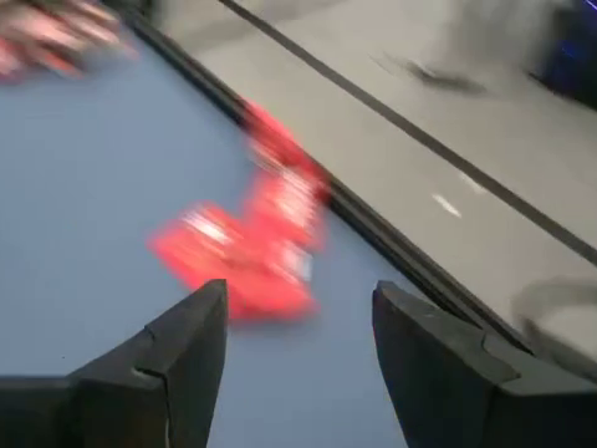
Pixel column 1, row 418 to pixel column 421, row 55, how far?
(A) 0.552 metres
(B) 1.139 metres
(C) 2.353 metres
C
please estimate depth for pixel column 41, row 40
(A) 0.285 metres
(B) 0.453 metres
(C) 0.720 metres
B
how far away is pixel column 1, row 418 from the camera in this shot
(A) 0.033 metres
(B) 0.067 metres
A
